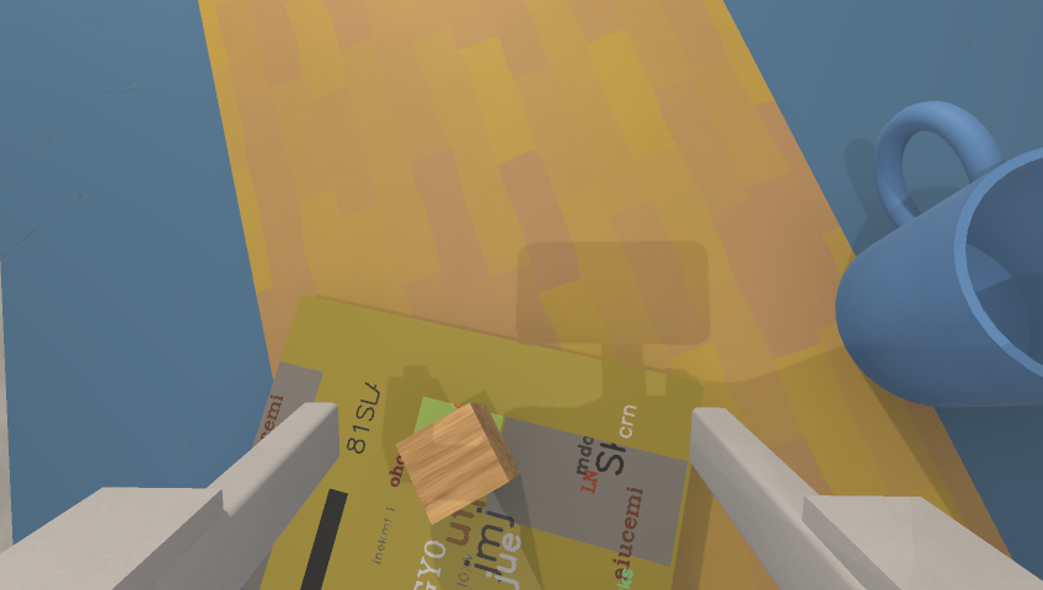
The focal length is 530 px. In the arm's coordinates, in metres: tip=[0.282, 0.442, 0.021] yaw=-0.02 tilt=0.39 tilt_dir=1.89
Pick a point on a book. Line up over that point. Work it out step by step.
Book: at (551, 424)
Where the gripper would land: (540, 426)
Offset right in the picture: about 0.004 m
Offset up in the picture: about 0.001 m
Picture right, in the arm's axes = (cos(yaw), sin(yaw)) = (cos(-0.02), sin(-0.02)) = (1.000, -0.020)
Picture up, in the arm's axes = (-sin(yaw), cos(yaw)) = (0.020, 1.000)
Move = offset right * picture right + offset up * picture up = 0.004 * (1.000, -0.020) + 0.001 * (0.020, 1.000) = (0.004, 0.001) m
Target = tip + move = (0.282, 0.442) + (0.004, 0.001) = (0.286, 0.443) m
Distance to move = sqrt(0.004^2 + 0.001^2) = 0.004 m
Already lined up (within 0.02 m)? 0.004 < 0.02, so yes
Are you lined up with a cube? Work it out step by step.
Cube: at (456, 460)
Where the gripper would land: (540, 426)
Offset right in the picture: about -0.027 m
Offset up in the picture: about -0.012 m
Picture right, in the arm's axes = (cos(yaw), sin(yaw)) = (cos(-0.02), sin(-0.02)) = (1.000, -0.020)
Picture up, in the arm's axes = (-sin(yaw), cos(yaw)) = (0.020, 1.000)
Move = offset right * picture right + offset up * picture up = -0.027 * (1.000, -0.020) + (-0.012) * (0.020, 1.000) = (-0.027, -0.011) m
Target = tip + move = (0.282, 0.442) + (-0.027, -0.011) = (0.255, 0.431) m
Distance to move = sqrt((-0.027)^2 + (-0.011)^2) = 0.029 m
Lined up (within 0.02 m)? 0.029 >= 0.02, so no
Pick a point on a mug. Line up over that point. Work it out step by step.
Mug: at (925, 282)
Where the gripper would land: (540, 426)
Offset right in the picture: about 0.125 m
Offset up in the picture: about 0.047 m
Picture right, in the arm's axes = (cos(yaw), sin(yaw)) = (cos(-0.02), sin(-0.02)) = (1.000, -0.020)
Picture up, in the arm's axes = (-sin(yaw), cos(yaw)) = (0.020, 1.000)
Move = offset right * picture right + offset up * picture up = 0.125 * (1.000, -0.020) + 0.047 * (0.020, 1.000) = (0.126, 0.044) m
Target = tip + move = (0.282, 0.442) + (0.126, 0.044) = (0.408, 0.486) m
Distance to move = sqrt(0.126^2 + 0.044^2) = 0.133 m
Already lined up (within 0.02 m)? 0.133 >= 0.02, so no
